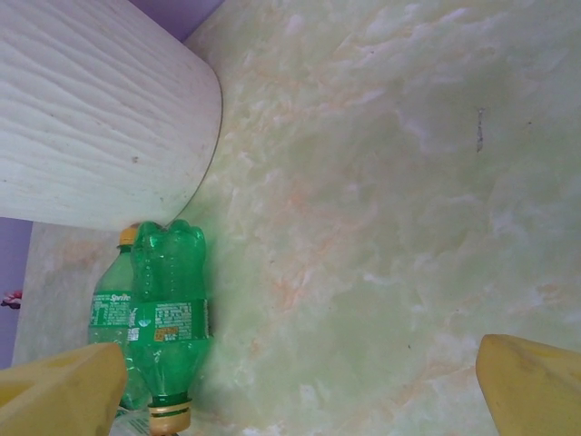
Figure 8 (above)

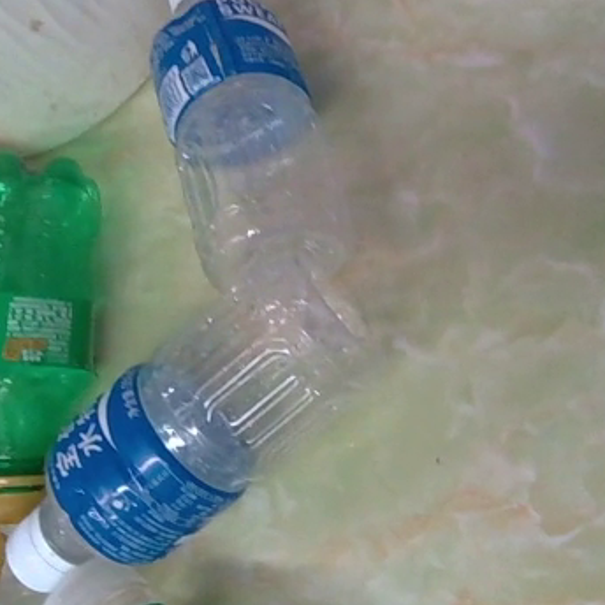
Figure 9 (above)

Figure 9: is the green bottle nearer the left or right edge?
left
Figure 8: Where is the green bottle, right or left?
left
